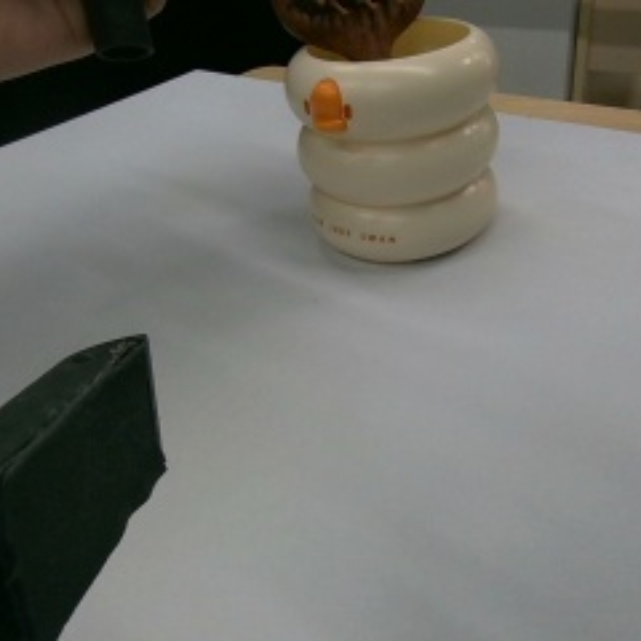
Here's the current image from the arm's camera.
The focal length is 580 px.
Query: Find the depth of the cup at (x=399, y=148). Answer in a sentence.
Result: The depth of the cup at (x=399, y=148) is 26.3 centimeters.
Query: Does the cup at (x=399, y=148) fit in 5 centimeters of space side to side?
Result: No
